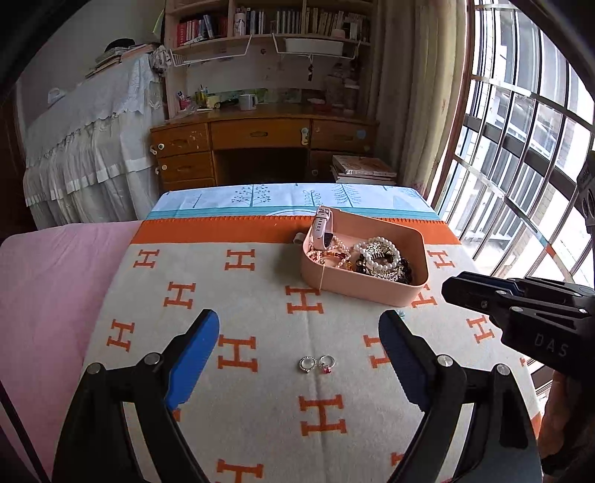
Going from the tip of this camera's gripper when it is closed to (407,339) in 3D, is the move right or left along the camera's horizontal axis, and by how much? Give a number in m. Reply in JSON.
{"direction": "right", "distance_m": 0.047}

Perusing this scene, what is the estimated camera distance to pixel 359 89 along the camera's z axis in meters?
1.014

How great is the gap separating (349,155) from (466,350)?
1.061 meters

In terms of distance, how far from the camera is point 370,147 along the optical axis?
104.7cm

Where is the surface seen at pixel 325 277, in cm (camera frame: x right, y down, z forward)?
(3.7, 3.2, 28.7)

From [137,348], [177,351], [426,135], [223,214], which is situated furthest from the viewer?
[426,135]

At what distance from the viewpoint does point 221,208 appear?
0.445 metres

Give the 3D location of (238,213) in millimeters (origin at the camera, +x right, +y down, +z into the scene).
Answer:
(-114, -77, 436)

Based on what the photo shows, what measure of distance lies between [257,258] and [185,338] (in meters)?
0.263

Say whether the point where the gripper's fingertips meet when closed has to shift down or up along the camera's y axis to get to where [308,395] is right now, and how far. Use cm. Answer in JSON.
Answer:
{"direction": "down", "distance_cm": 11.4}

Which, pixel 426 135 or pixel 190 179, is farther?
pixel 190 179

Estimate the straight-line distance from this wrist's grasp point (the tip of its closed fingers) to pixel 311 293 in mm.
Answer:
173

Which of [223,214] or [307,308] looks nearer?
[307,308]

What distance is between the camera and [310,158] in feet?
3.574

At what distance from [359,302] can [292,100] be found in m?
1.499

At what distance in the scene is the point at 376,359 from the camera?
233mm

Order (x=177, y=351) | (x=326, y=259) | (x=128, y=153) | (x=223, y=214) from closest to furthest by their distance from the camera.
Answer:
(x=177, y=351)
(x=326, y=259)
(x=223, y=214)
(x=128, y=153)

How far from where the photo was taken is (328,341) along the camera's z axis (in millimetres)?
252

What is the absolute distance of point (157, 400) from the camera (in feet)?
0.167

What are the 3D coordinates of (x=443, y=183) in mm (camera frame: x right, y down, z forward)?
(671, -311, 849)

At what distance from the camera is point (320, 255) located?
1.120 feet

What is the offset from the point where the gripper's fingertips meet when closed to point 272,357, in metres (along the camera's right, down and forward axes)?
(-0.026, 0.083, 0.105)

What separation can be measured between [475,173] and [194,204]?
94.8cm

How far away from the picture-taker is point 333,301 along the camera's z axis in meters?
0.294

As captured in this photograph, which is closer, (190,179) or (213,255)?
(213,255)

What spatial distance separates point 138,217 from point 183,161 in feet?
1.450

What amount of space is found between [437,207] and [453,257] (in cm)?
73.3
